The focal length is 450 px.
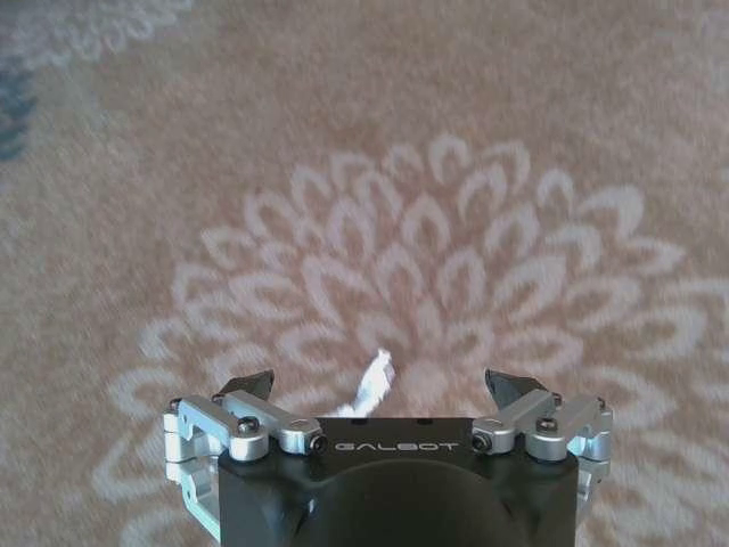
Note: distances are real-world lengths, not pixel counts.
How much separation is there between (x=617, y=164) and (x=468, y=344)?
20.9cm

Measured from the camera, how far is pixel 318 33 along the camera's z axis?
499mm

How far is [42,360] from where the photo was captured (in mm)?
341

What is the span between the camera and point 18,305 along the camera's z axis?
36.8 cm

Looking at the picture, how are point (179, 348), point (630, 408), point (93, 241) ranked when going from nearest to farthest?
1. point (630, 408)
2. point (179, 348)
3. point (93, 241)

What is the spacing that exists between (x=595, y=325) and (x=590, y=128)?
0.19m

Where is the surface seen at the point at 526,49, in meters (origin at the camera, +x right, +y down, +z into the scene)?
(0.174, -0.235, 0.453)

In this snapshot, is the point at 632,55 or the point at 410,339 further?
the point at 632,55

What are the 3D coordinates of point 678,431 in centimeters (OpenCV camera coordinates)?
(19.8, 9.5, 27.2)

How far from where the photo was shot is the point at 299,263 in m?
0.35

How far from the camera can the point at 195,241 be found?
377mm

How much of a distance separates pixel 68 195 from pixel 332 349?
1.007 feet

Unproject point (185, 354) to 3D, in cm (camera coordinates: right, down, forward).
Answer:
(-12.8, 5.7, 32.9)

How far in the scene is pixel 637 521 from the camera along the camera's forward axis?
25.5 centimetres

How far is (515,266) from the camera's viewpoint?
336mm

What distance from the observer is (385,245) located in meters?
0.36

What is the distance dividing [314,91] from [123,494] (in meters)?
0.39

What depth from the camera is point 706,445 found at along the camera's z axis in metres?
0.27

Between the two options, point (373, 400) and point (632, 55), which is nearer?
point (373, 400)

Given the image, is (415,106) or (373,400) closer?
(373,400)

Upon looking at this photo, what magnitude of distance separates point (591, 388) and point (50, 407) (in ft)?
1.25

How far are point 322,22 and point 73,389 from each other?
1.476ft

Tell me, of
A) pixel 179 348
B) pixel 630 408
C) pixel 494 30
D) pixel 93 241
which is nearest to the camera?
pixel 630 408
